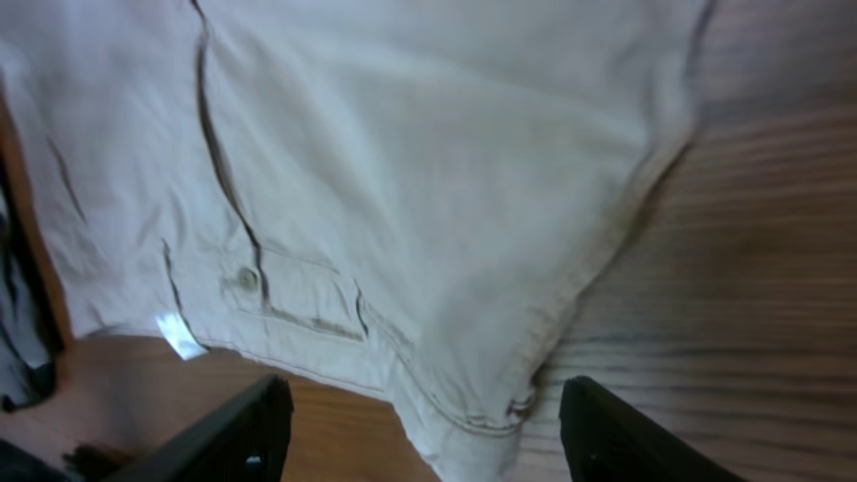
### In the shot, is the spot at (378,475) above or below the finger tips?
below

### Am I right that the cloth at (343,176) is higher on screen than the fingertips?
yes

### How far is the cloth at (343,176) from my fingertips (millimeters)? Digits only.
168

